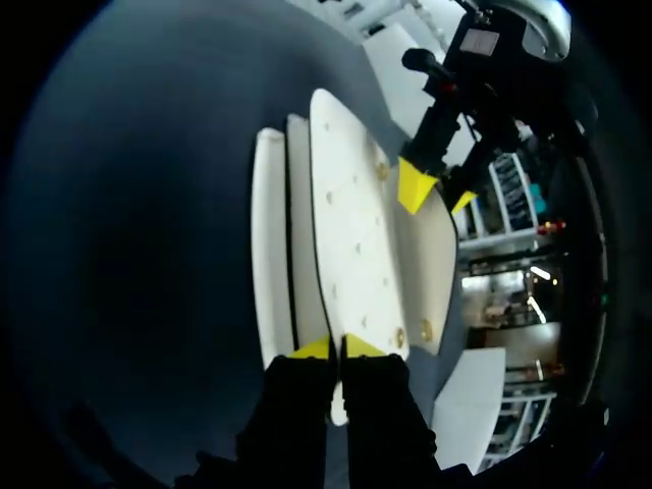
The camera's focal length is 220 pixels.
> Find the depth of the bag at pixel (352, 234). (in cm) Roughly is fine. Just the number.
13
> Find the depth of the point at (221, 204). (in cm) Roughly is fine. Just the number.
12
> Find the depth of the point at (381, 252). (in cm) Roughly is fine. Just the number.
16
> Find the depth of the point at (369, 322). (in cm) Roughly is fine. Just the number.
13
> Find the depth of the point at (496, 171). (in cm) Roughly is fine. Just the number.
187
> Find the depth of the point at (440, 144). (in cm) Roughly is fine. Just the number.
13
